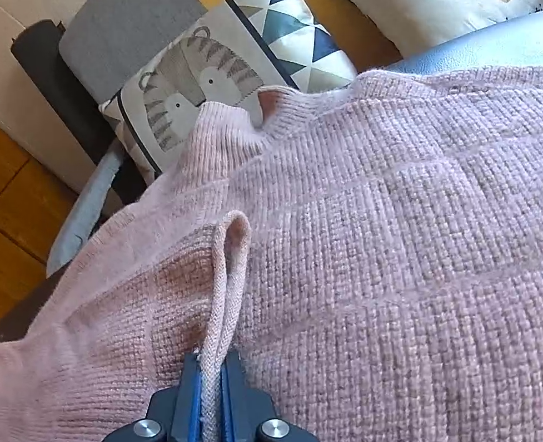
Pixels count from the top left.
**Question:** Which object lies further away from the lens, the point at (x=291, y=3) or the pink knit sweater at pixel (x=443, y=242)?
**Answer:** The point at (x=291, y=3), I'd say.

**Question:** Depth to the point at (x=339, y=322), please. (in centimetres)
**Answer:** I'd say 10.1 cm.

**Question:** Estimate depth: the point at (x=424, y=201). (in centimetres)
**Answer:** The point at (x=424, y=201) sits about 11.4 cm away.

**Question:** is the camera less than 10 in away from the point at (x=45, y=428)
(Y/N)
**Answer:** Y

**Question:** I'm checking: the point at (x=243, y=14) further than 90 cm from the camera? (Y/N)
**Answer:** N

